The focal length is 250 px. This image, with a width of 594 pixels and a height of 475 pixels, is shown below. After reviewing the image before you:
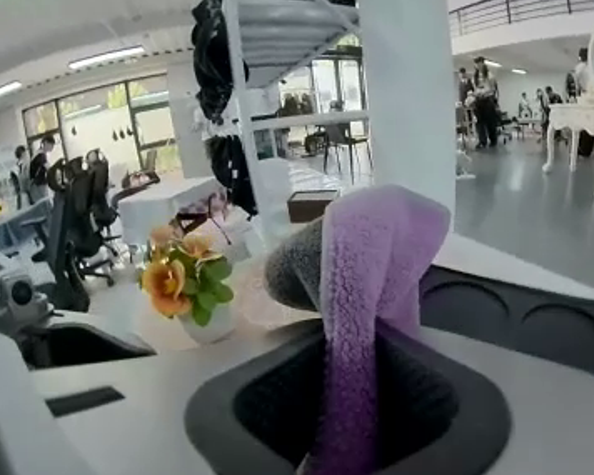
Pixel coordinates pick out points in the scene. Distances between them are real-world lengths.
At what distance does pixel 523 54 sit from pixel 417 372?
615.1 centimetres

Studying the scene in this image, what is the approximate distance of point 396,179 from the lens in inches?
31.84

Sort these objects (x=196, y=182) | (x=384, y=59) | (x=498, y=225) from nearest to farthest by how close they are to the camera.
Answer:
(x=384, y=59) → (x=498, y=225) → (x=196, y=182)

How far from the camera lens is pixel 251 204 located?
0.879 m

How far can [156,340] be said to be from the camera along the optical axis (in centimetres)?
34.7

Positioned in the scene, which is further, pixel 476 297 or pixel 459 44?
pixel 459 44

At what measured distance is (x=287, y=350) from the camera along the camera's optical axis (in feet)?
0.280

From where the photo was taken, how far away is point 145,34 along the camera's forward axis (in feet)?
9.555

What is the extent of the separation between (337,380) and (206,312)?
0.705 feet

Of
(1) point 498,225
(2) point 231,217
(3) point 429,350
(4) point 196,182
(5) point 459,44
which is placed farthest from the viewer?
(5) point 459,44

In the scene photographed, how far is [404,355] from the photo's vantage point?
76 millimetres

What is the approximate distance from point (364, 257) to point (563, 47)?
598.6 cm

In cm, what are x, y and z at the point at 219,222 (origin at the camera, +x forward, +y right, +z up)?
(239.6, -72.7, 13.0)

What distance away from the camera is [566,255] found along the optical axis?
3.150 ft

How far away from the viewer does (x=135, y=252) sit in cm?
214.4

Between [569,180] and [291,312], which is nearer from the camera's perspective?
[291,312]

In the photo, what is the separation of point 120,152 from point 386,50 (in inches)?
228.19

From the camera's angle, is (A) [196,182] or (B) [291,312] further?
(A) [196,182]

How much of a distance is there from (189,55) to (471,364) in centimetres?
570.4

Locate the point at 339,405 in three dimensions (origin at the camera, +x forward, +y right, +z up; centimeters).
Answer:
(9.4, 1.4, -6.8)

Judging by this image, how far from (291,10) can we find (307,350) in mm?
1070

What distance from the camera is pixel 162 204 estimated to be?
1.765 meters

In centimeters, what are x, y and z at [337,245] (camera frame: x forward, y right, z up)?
(10.2, 1.6, -0.4)
